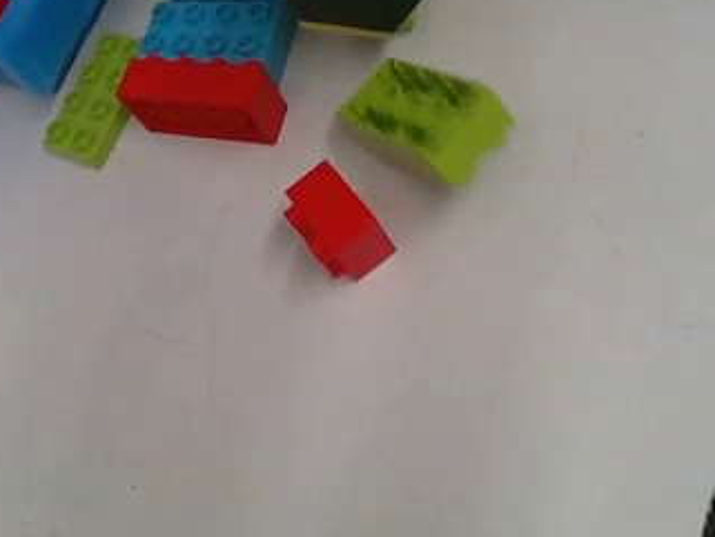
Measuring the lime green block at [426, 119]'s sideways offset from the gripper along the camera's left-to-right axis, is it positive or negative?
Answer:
positive
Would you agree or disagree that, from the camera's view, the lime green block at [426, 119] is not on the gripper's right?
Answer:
disagree
